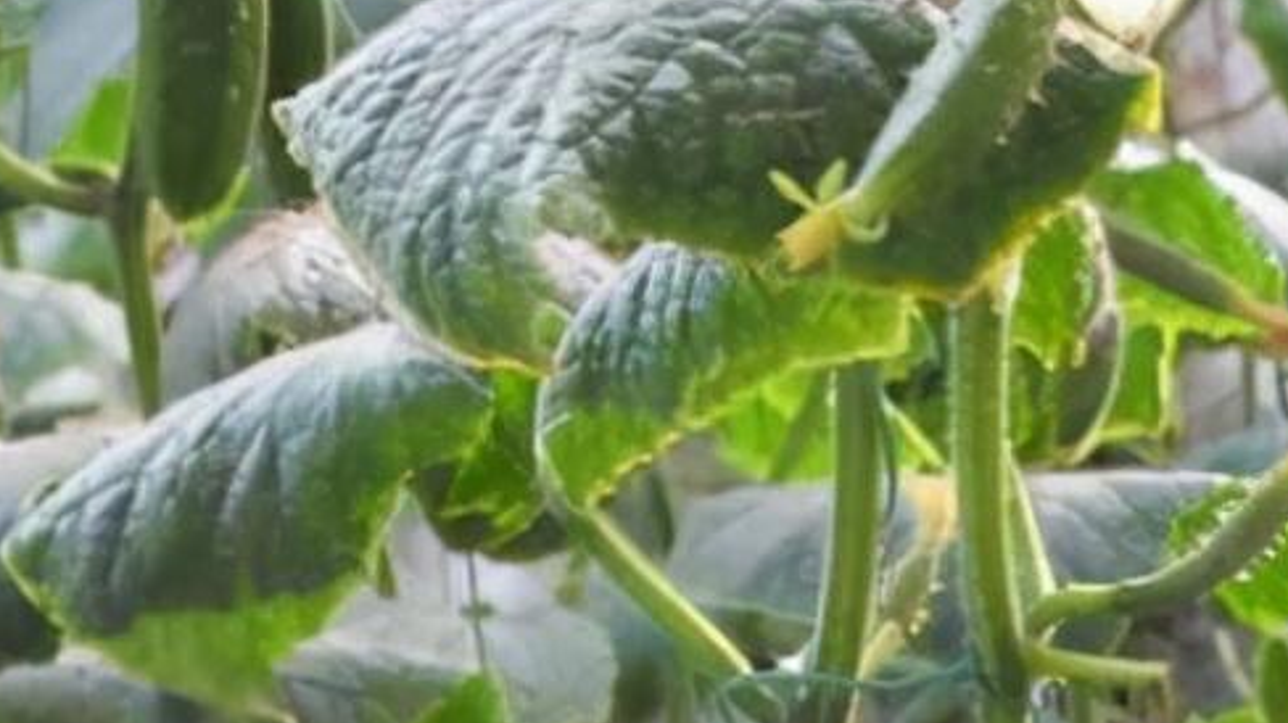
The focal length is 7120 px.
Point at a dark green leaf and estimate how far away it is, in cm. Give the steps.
Pixel: (682, 151)
Edges: (310, 157), (1141, 69)
Size in the image = √((1141 − 310)² + (157 − 69)²) = 836 px
True size ≈ 16.3 cm
Depth = focal length × true size ÷ size in the image = 7120 × 16.3 ÷ 836 = 138.8 cm
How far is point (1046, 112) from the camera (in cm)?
137.4
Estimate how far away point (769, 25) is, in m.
1.391
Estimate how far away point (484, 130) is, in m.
1.398
